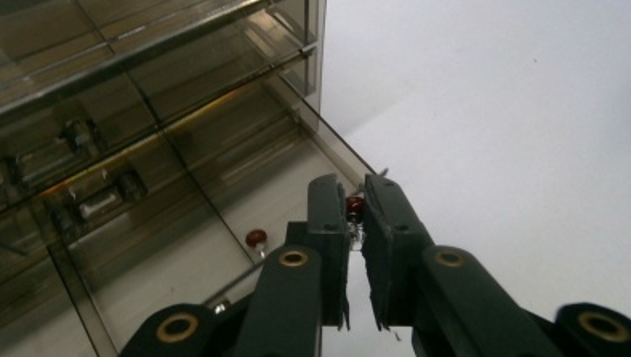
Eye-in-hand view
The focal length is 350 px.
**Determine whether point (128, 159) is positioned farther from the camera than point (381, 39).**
No.

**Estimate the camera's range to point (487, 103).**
9.5 inches, roughly.

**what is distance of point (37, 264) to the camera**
It's roughly 6.3 inches from the lens.

